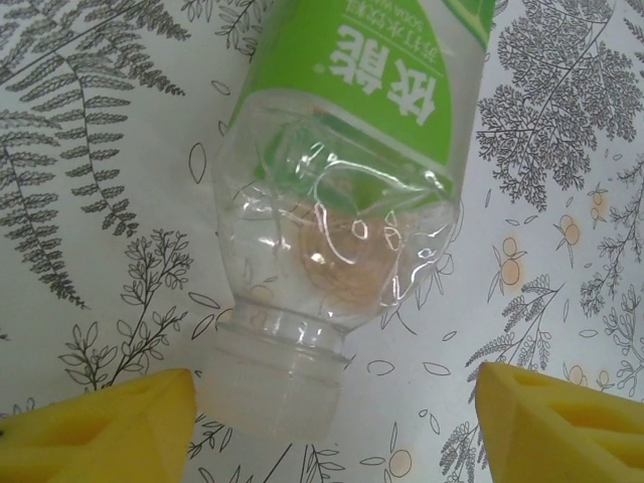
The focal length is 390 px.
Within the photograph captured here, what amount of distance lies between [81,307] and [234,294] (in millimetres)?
46

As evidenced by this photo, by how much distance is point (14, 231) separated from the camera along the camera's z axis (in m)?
0.099

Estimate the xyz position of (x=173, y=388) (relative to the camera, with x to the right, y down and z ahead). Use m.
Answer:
(-0.033, 0.032, 0.084)

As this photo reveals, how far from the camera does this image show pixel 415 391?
0.464 feet

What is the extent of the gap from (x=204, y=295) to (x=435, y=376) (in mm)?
89

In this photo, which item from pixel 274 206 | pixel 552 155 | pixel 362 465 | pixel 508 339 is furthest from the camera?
pixel 552 155

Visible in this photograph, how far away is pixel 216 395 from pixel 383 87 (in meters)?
0.070

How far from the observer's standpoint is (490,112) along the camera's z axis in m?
0.176

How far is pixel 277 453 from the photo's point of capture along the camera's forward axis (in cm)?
11.9

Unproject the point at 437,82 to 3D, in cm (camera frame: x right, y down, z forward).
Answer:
(2.5, -3.6, 8.9)

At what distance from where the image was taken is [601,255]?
196 millimetres

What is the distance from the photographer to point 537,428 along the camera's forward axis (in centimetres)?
6.6

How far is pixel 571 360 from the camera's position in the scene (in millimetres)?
178

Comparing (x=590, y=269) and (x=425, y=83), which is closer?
(x=425, y=83)

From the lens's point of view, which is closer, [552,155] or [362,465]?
[362,465]

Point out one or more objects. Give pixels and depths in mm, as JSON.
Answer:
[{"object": "green label", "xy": [377, 86], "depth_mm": 81}]

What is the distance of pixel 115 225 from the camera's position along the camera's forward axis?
0.108 m
